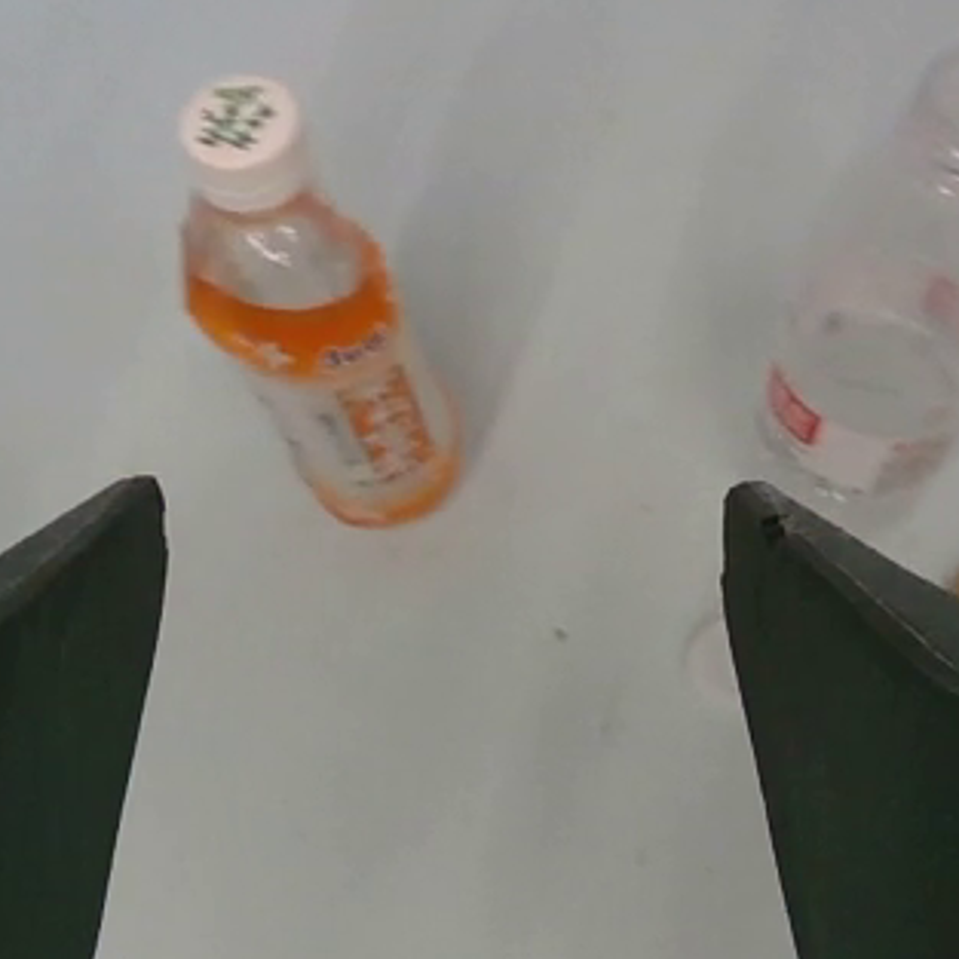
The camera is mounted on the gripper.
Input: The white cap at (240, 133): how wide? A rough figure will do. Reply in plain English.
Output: It measures about 3 cm.
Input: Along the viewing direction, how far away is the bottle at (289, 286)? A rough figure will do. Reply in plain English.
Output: Estimated at 31 cm.
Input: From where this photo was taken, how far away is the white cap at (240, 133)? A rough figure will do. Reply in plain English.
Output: It's 28 cm away.
